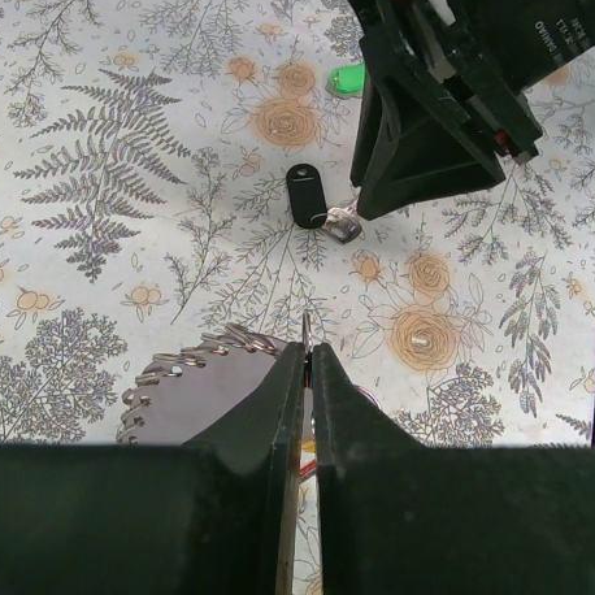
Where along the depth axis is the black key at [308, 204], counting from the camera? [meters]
Approx. 0.313 m.
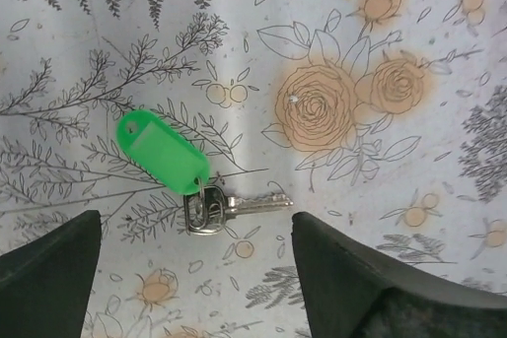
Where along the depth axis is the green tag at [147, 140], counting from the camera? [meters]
Approx. 0.175 m.
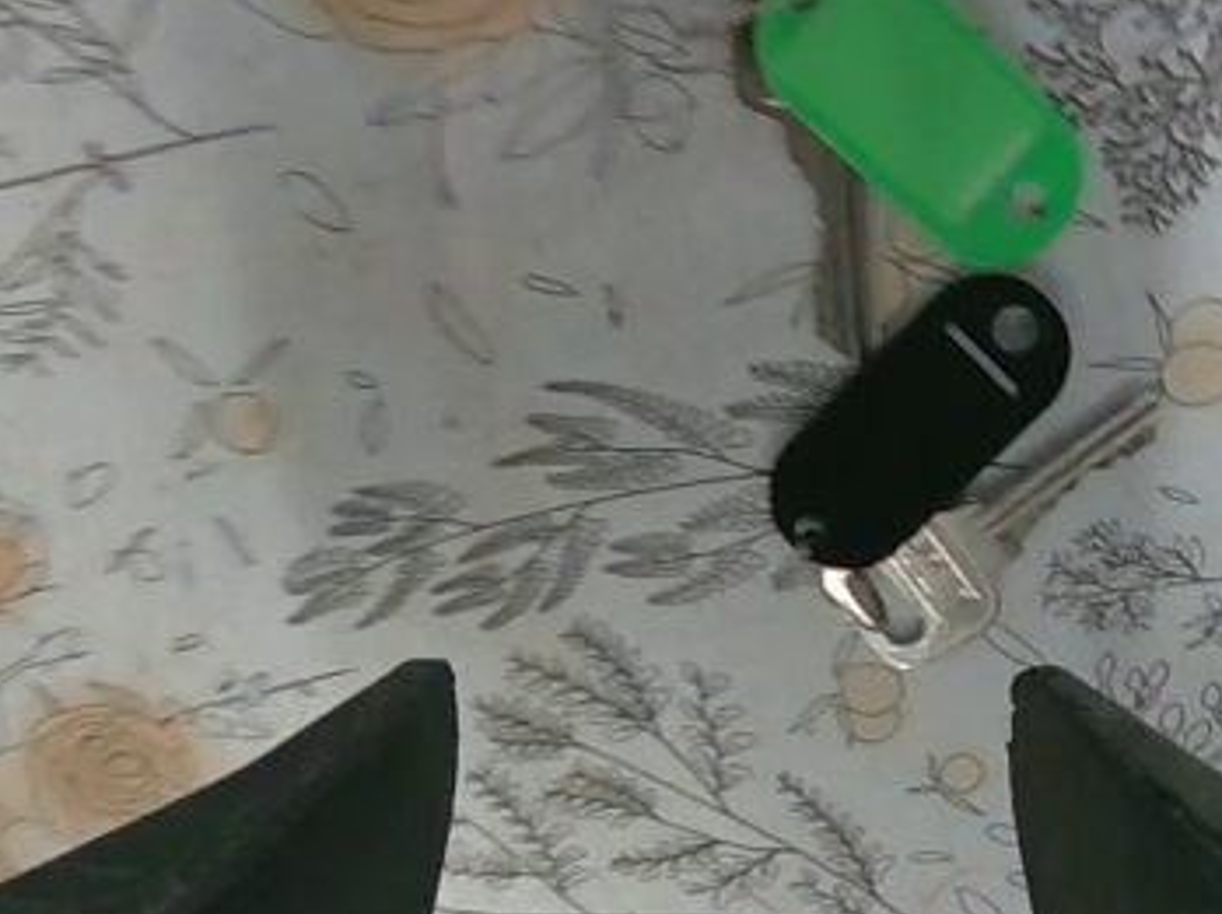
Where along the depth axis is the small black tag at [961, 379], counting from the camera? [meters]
Approx. 0.186 m.
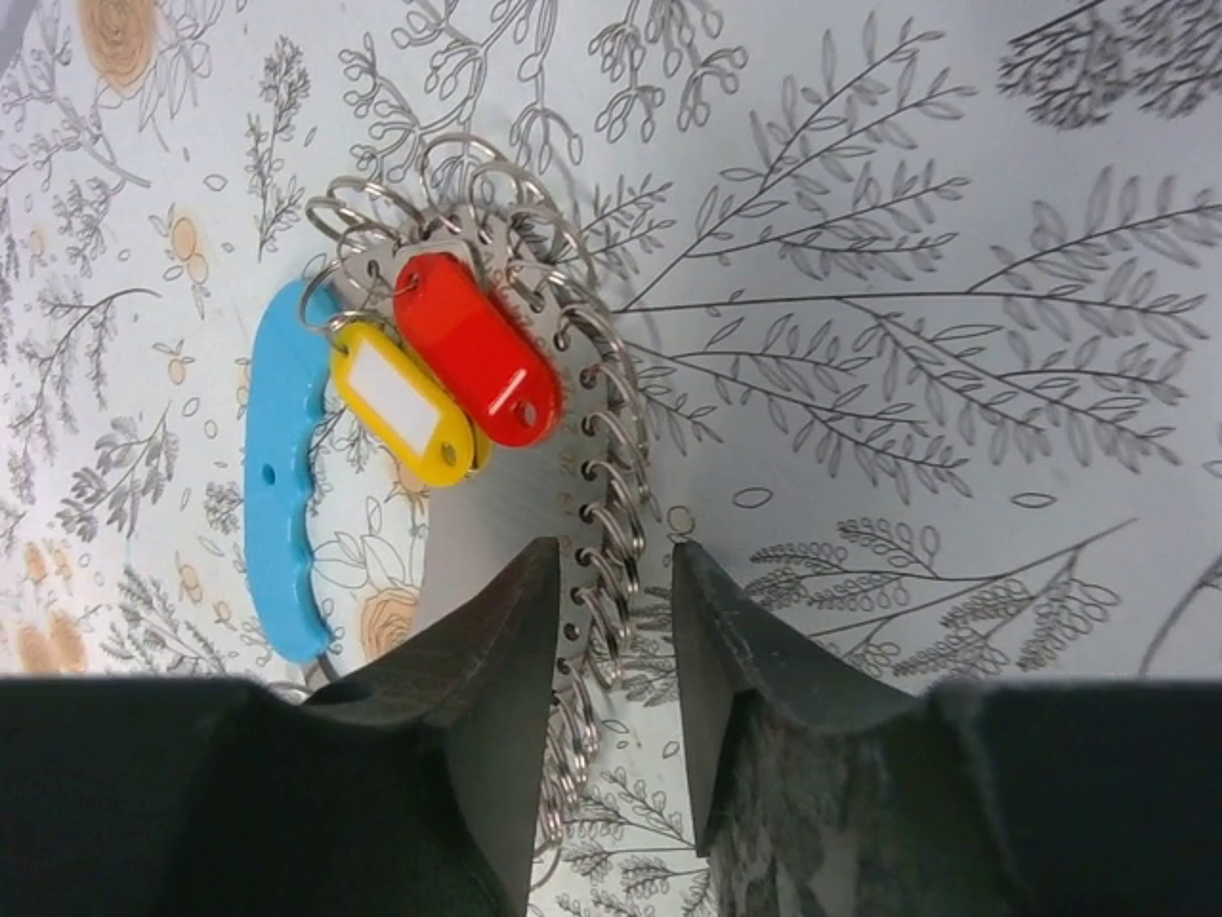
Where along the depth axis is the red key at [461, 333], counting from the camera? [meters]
Approx. 0.159 m.
